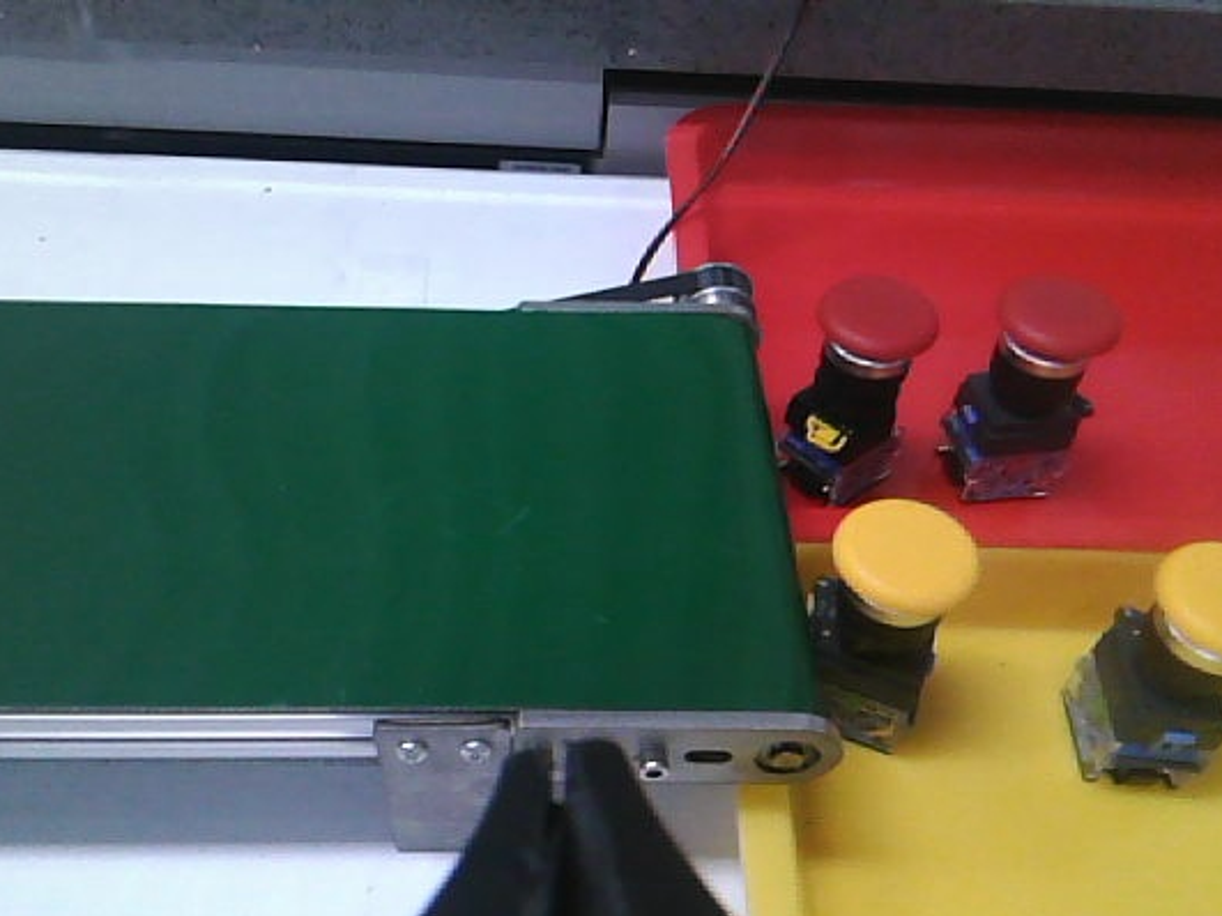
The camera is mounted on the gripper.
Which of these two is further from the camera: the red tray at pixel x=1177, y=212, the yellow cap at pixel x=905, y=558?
The red tray.

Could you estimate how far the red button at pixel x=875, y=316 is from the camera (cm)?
Roughly 35.6 cm.

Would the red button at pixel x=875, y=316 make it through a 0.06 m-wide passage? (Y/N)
Y.

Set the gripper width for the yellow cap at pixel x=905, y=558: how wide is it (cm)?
Roughly 3.6 cm.

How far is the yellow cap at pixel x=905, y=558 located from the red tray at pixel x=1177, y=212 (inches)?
Roughly 13.4 in.

